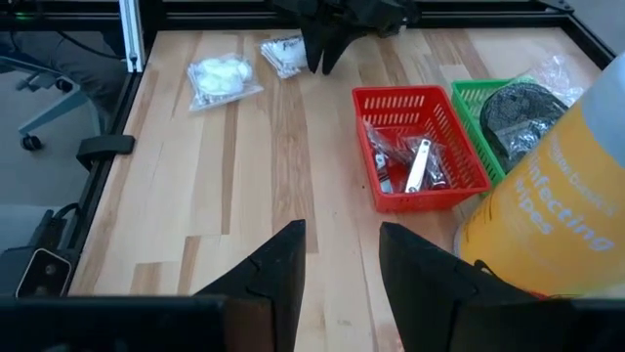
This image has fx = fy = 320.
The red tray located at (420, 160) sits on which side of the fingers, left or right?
right
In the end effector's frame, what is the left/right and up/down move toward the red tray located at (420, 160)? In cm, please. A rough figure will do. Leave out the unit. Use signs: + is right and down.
11, 5
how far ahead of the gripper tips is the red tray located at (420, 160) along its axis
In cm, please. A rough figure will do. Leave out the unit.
25
